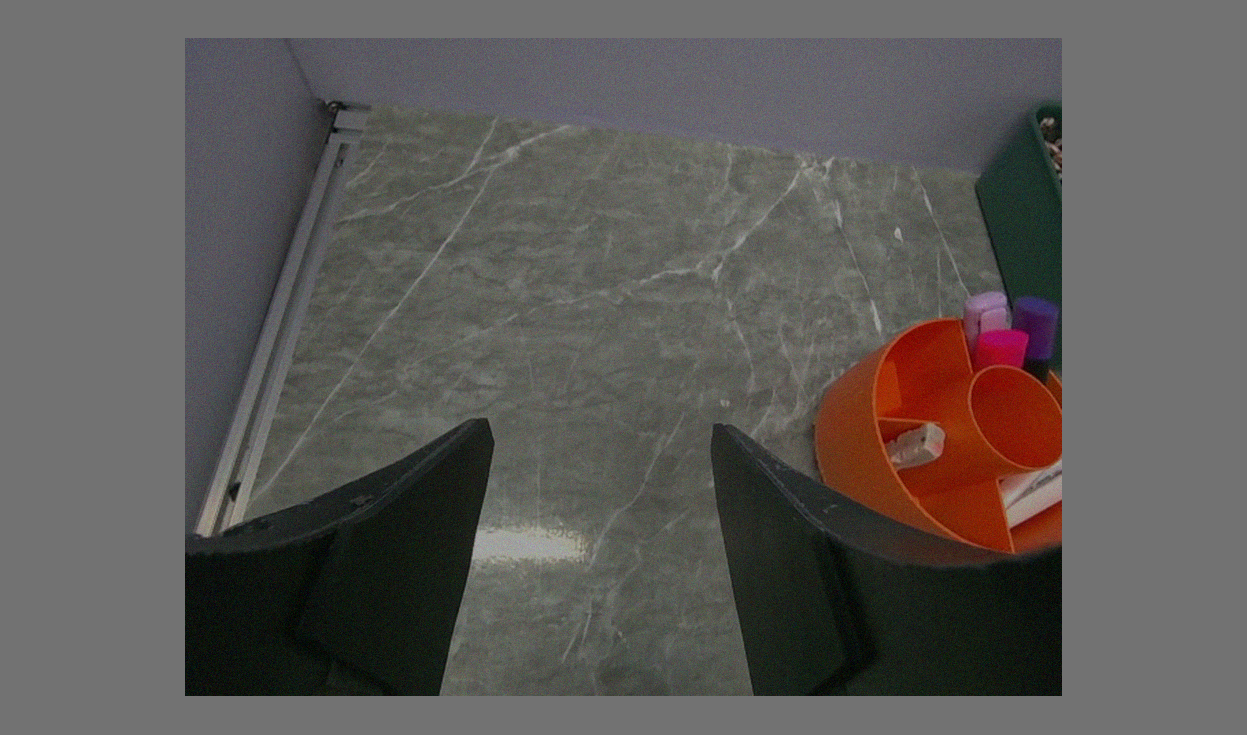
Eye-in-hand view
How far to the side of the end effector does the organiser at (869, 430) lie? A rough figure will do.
right by 6 inches
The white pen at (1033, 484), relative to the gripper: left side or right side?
right
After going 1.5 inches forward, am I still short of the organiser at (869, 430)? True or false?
true
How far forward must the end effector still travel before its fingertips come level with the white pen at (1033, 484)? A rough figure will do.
3 inches
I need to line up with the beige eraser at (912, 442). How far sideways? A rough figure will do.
right by 7 inches
